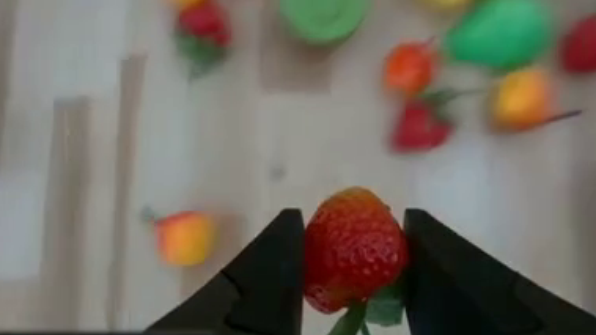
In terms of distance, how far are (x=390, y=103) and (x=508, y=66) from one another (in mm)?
71

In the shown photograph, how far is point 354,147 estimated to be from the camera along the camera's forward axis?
0.987ft

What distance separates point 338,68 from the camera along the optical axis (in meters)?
0.31

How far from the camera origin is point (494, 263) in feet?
0.25

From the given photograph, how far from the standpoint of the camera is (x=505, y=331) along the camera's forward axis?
0.06 meters

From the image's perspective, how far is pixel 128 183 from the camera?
0.31 meters

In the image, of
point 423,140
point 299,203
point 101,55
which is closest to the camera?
point 423,140

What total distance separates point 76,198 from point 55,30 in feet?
0.36

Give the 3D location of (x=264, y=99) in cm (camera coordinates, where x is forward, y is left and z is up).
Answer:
(30.9, 2.0, 4.1)

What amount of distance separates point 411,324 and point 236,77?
0.24 m

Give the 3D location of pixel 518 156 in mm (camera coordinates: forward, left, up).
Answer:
(292, -127, 6)

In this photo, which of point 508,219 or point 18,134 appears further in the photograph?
point 18,134

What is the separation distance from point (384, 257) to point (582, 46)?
9.77 inches

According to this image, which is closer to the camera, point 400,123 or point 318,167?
point 400,123

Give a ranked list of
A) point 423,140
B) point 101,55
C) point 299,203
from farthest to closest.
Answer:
point 101,55 → point 299,203 → point 423,140

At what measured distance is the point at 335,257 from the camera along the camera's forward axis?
93 millimetres

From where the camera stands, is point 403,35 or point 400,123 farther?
point 403,35

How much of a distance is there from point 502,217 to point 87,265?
242mm

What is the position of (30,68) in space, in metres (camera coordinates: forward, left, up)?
(0.324, 0.171, 0.063)

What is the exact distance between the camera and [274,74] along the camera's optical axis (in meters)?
0.31

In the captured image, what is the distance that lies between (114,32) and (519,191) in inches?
10.47

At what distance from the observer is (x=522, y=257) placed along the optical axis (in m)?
0.28

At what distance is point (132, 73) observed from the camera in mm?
318
